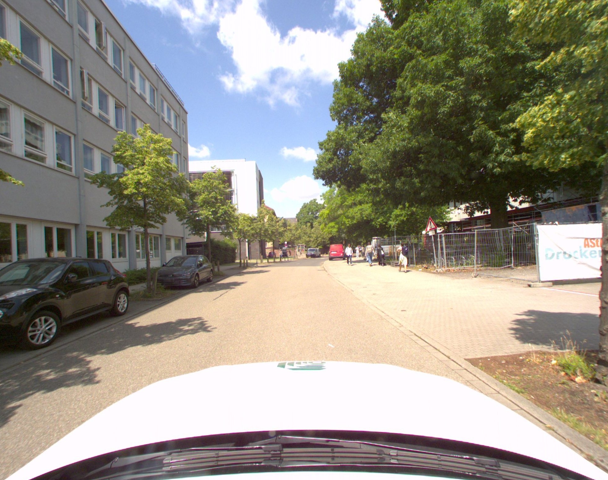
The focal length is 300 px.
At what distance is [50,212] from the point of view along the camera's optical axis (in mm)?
12528

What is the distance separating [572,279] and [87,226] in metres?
21.1

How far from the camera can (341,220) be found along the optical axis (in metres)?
43.7

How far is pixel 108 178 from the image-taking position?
1006cm

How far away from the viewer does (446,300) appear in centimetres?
785

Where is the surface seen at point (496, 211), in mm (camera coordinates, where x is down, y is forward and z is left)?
(-2047, 22144, -14018)

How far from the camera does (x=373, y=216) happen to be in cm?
3838

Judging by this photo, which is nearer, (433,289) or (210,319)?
(210,319)

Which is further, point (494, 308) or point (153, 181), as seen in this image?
point (153, 181)

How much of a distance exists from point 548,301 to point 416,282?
4.93 meters

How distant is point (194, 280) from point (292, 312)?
285 inches

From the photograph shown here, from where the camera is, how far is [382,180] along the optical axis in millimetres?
17804

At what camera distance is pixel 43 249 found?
12.3 m

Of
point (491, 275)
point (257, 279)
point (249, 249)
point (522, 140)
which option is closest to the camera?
point (522, 140)

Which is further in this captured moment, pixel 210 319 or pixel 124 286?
pixel 124 286

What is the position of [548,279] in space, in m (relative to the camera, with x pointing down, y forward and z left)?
(1.22, 9.49, -7.64)

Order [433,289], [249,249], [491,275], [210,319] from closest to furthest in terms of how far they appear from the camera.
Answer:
[210,319], [433,289], [491,275], [249,249]

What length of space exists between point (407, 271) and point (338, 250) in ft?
57.4

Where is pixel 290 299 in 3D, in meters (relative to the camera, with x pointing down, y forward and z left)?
(1.78, 8.88, 0.40)

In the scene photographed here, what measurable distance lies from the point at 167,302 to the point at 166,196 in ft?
12.5

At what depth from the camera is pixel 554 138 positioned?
10.8ft

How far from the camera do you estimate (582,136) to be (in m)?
3.07

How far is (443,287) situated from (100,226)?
16.8 meters
